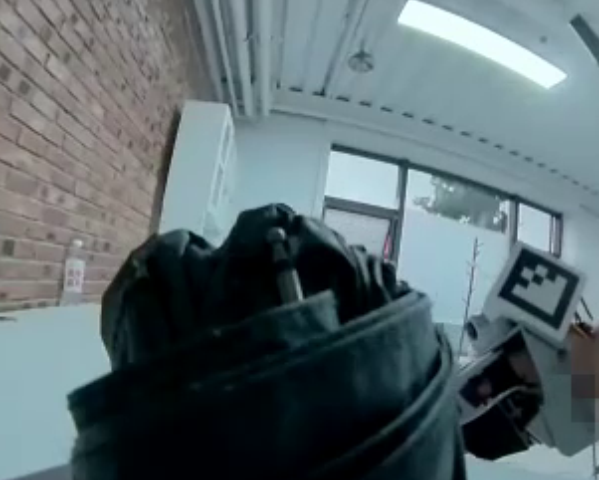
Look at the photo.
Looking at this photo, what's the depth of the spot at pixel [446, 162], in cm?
351.2 centimeters from the camera.

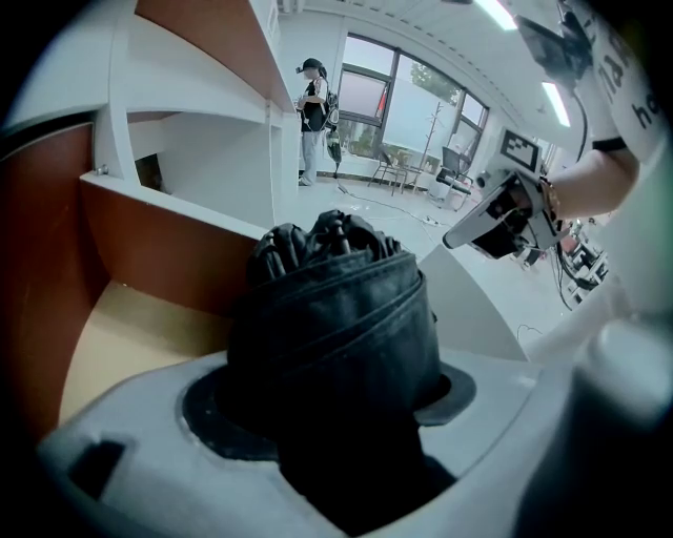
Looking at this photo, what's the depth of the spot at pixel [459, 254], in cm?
125.2 centimeters from the camera.

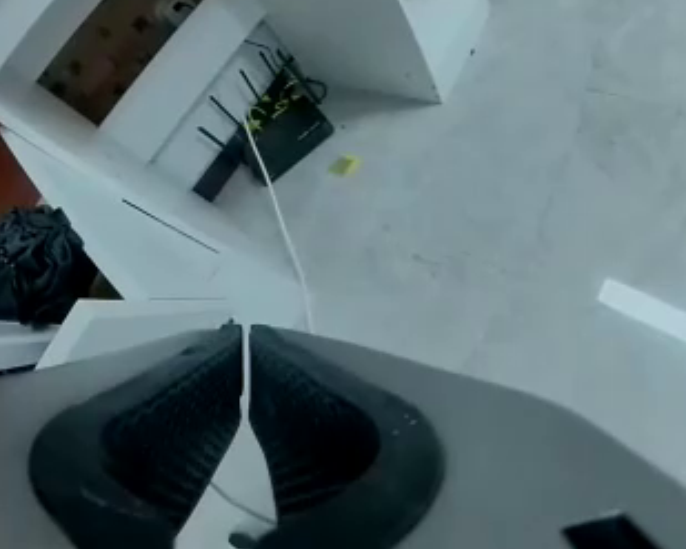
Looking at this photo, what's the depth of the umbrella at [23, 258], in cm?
15.3 centimeters from the camera.

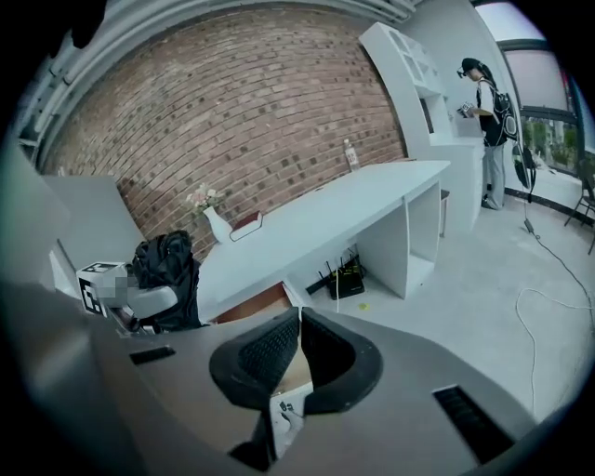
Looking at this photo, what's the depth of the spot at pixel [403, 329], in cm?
60.2 centimeters from the camera.

